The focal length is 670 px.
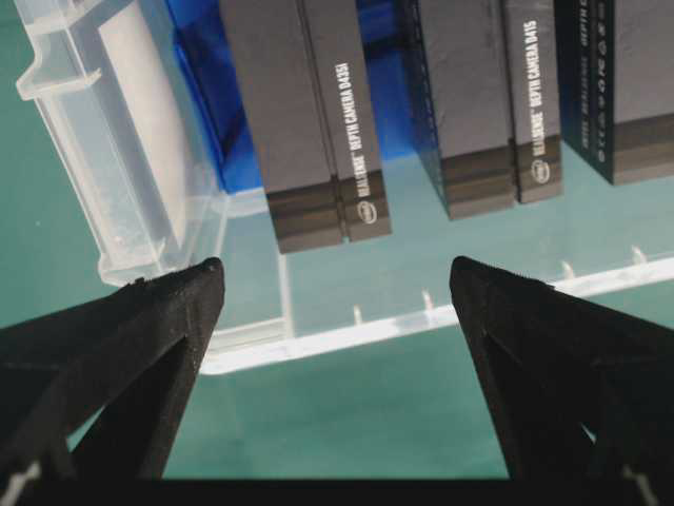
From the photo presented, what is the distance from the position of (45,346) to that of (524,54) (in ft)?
0.76

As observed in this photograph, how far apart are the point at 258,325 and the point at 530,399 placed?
0.17 metres

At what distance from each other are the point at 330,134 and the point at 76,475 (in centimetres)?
20.9

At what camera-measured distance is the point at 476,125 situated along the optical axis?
0.941 ft

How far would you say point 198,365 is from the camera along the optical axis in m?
0.15

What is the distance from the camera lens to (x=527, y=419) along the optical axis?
0.13m

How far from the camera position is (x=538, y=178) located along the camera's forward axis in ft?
0.98

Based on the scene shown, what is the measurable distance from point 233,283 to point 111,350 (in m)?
0.21

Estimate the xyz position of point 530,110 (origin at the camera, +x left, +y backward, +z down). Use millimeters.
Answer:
(-87, -285, -59)

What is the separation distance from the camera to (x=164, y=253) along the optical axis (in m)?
0.26

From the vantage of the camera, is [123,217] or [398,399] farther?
[398,399]

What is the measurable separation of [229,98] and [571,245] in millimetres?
190

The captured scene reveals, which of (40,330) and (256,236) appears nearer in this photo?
(40,330)

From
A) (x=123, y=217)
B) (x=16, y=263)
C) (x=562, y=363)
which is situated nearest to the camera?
(x=562, y=363)

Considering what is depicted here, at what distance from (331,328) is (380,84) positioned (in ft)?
0.49

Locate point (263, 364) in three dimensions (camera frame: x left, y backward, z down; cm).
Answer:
(2.6, -27.8, 4.8)

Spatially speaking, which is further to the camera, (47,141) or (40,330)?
(47,141)

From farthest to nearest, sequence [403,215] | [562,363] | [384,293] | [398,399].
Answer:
[398,399] → [403,215] → [384,293] → [562,363]

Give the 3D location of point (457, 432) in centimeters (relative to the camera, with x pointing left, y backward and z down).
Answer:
(-10.1, -51.6, 14.2)

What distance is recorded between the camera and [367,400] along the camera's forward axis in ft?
1.62

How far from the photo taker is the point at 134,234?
0.25 m

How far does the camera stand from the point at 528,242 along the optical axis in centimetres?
30.1

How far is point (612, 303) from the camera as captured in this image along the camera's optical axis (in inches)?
19.08
